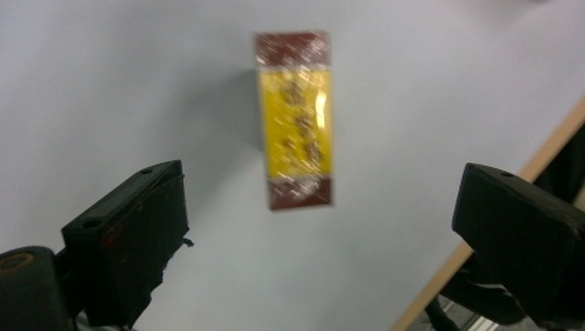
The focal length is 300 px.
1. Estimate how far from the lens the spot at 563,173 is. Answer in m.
0.281m
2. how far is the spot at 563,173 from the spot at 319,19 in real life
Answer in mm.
271mm
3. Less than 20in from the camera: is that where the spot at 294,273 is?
yes
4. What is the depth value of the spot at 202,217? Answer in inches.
9.1in
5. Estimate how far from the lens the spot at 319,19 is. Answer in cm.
20.8cm
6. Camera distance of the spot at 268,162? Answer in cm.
10.2cm
